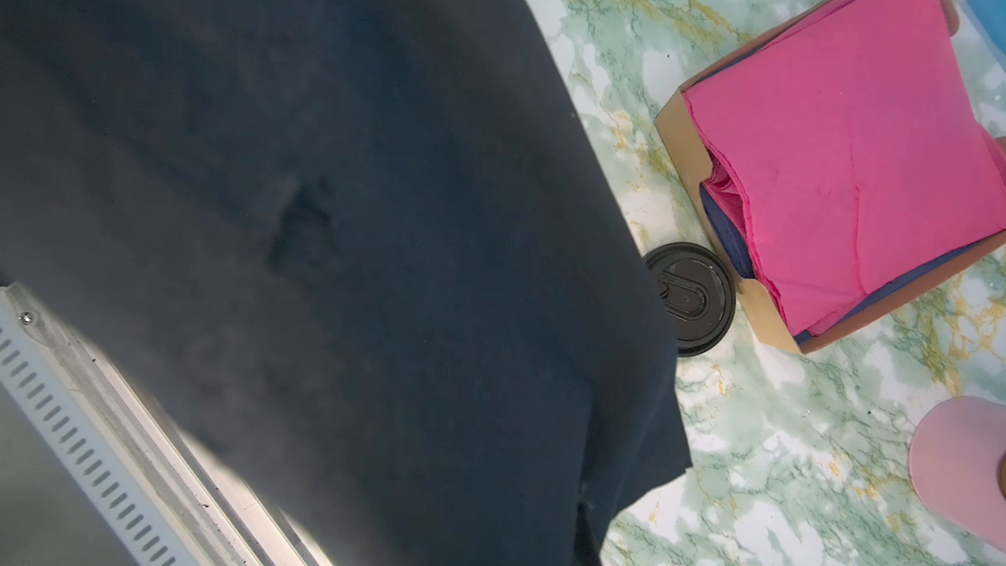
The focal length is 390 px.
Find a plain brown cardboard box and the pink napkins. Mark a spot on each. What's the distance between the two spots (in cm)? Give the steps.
Plain brown cardboard box: at (773, 323), depth ≈ 31.6 cm
Pink napkins: at (840, 149), depth ≈ 29.4 cm
Gap in the image plane ≈ 12.8 cm
Depth gap = 31.6 - 29.4 = 2.2 cm
Total distance = √(gap in the image plane² + depth gap²) = √(12.8² + 2.2²) = 13.0 cm
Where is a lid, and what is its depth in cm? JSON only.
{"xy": [693, 298], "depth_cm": 32.2}
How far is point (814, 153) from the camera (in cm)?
29.1
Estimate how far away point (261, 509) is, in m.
0.331
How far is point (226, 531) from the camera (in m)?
0.330
